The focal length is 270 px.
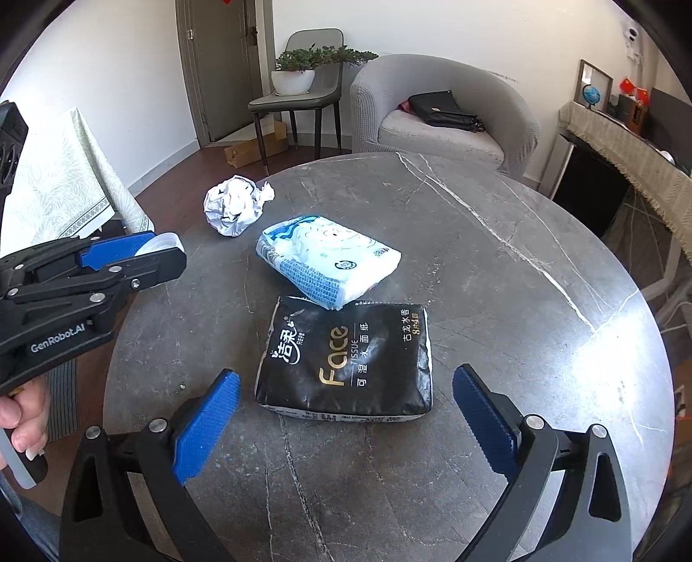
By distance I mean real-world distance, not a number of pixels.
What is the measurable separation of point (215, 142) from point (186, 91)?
57.8 cm

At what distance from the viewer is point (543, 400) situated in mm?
108

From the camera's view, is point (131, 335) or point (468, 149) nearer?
point (131, 335)

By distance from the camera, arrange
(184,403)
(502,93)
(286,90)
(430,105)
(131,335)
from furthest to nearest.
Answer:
(286,90), (430,105), (502,93), (131,335), (184,403)

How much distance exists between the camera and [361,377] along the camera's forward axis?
0.103 metres

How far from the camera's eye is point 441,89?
3.193 ft

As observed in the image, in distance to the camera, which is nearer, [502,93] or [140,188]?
[502,93]

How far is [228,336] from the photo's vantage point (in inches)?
5.41

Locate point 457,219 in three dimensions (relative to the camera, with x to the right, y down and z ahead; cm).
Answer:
(9.4, -6.0, 20.4)

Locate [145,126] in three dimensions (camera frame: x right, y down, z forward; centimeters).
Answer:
(-144.0, -119.5, 121.7)

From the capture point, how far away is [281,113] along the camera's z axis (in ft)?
4.797

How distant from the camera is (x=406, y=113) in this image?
0.991 meters

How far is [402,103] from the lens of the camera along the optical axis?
1027 millimetres

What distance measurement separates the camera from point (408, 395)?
0.098m

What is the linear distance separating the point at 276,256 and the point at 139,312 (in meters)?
0.114

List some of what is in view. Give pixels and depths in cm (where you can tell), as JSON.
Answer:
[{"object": "cloth-covered table", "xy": [56, 182]}, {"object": "black tissue pack", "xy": [346, 357], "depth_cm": 10.8}, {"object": "blue-and-white tissue pack", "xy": [329, 262], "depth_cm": 13.0}]

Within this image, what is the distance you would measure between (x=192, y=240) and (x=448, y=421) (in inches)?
8.68

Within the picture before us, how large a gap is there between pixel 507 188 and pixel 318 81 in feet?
4.501
